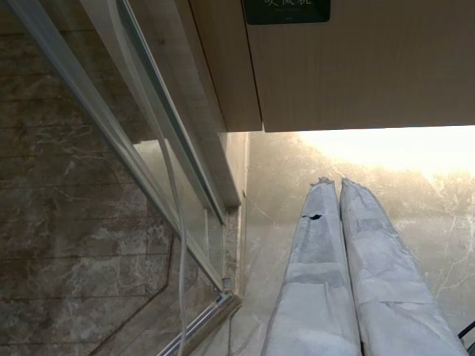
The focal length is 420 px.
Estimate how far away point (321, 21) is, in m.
0.479
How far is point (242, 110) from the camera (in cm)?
60.8
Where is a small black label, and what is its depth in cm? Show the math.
Location: (287, 2)
Edge pixels: (243, 6), (329, 2)
Span in the image = sqrt((329 - 243)^2 + (6 - 2)^2) = 86 px
True span ≈ 9.3 cm
Distance = focal length * true span / span in the image = 420 * 9.3 / 86 = 45.4 cm
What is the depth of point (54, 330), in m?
0.662
